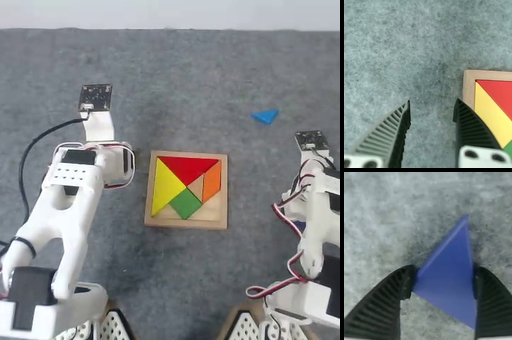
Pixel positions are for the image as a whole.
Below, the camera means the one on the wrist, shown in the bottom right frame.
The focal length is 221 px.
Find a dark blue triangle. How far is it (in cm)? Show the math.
Location: (450, 271)
Endpoints: (415, 276), (473, 271)
Apparent span = √((473 - 415)² + (276 - 271)²) = 58 px
True span ≈ 2.9 cm
Distance from the camera = focal length × true span / apparent span = 221 × 2.9 / 58 = 11.0 cm
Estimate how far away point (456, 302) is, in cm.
11.9
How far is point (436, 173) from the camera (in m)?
0.101
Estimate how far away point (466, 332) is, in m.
0.138
